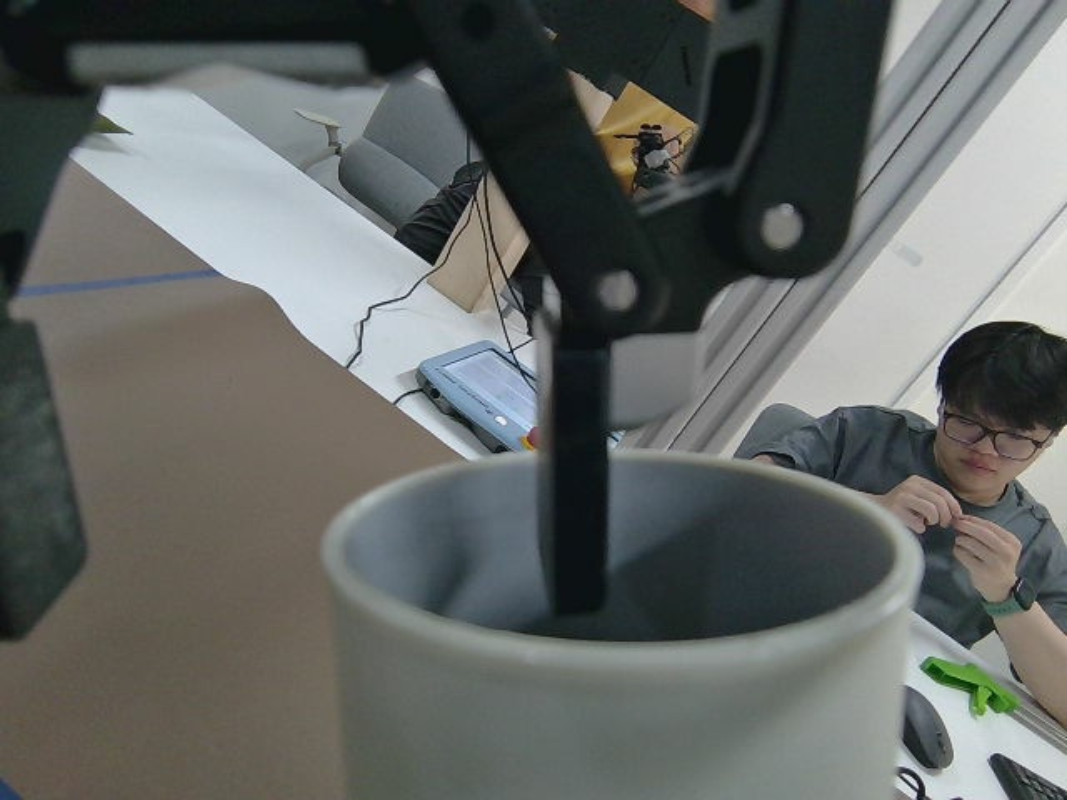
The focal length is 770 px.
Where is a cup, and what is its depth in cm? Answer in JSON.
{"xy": [736, 670], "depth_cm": 8.9}
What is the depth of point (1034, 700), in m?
1.133
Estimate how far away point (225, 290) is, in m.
0.648
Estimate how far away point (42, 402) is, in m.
0.103
